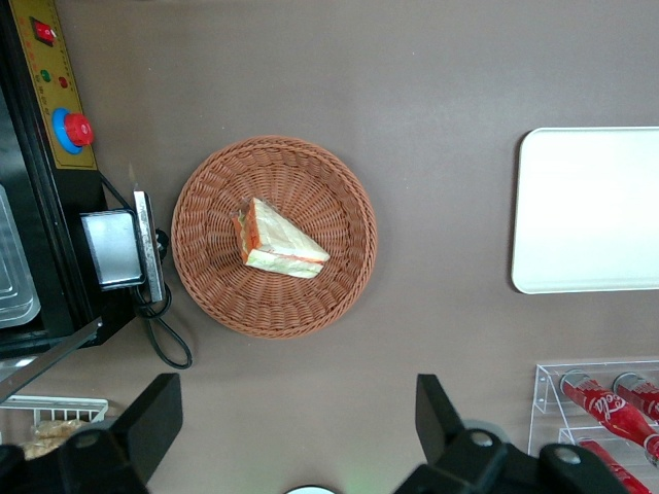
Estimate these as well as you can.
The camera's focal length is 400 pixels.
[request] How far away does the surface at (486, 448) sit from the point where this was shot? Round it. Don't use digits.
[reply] Ten centimetres
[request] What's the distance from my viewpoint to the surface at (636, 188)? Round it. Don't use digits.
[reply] Sixty-four centimetres
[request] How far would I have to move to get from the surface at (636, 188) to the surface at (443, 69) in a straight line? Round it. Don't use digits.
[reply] Thirty-seven centimetres
